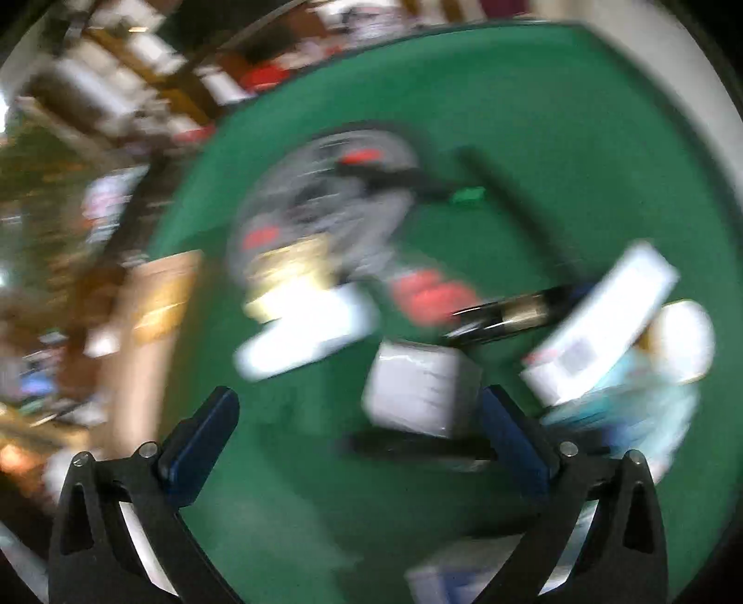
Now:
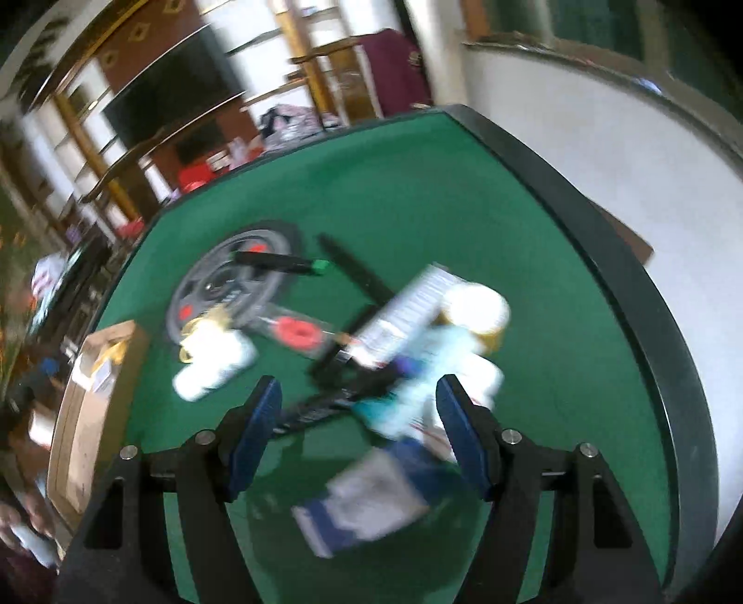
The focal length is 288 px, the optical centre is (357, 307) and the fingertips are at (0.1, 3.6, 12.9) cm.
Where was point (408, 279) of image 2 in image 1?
[606, 249]
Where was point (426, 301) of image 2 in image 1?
[639, 305]
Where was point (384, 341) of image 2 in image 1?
[583, 363]
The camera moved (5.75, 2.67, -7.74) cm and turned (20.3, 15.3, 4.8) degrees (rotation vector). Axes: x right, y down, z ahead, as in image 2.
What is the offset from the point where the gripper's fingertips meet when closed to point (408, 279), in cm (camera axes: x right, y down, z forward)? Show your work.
In image 1: (606, 249)
Lens distortion: too large to triangulate
Estimated depth ~ 24.5 cm
Right of the camera = (x - centre x) * depth / focal length = (408 - 357) * 24.5 / 288 = 4.3 cm
Down from the camera = (y - centre y) * depth / focal length = (279 - 307) * 24.5 / 288 = -2.4 cm
From the fingertips = (right, down, depth) - fingertips = (4.3, -2.4, 24.5) - (0.1, 3.6, 12.9) = (4.2, -6.0, 11.6) cm
Would the fingertips close on that exact spot? no
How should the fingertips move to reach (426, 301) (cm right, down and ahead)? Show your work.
In image 1: (639, 305)
Lens distortion: too large to triangulate
Estimated depth ~ 19.0 cm
Right of the camera = (x - centre x) * depth / focal length = (426 - 357) * 19.0 / 288 = 4.6 cm
Down from the camera = (y - centre y) * depth / focal length = (301 - 307) * 19.0 / 288 = -0.4 cm
From the fingertips = (right, down, depth) - fingertips = (4.6, -0.4, 19.0) - (0.1, 3.6, 12.9) = (4.5, -4.0, 6.1) cm
Would the fingertips close on that exact spot? no
